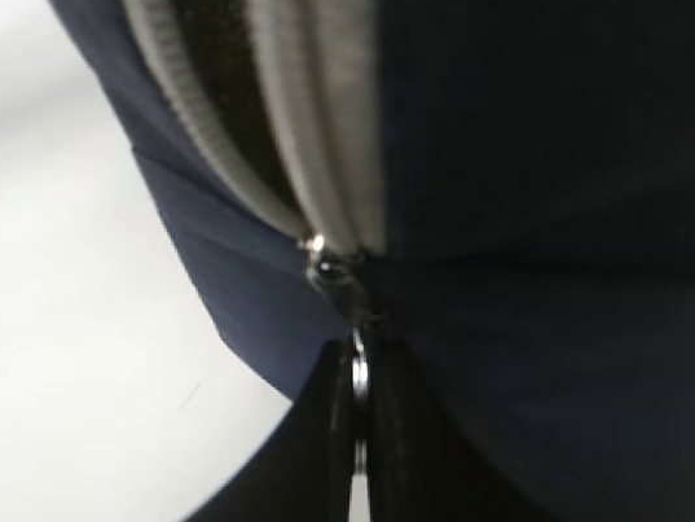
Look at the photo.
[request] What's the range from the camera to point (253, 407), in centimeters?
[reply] 19.4
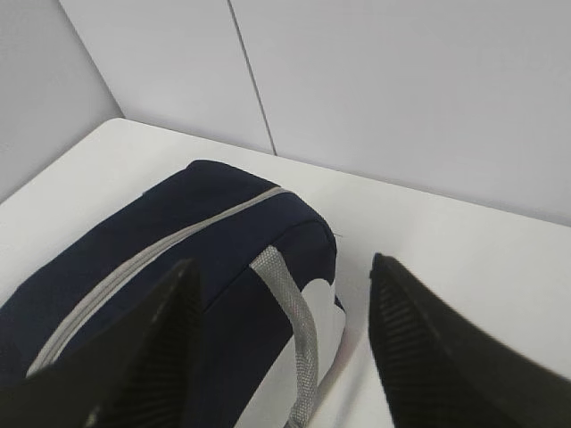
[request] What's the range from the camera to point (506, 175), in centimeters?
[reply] 47.5
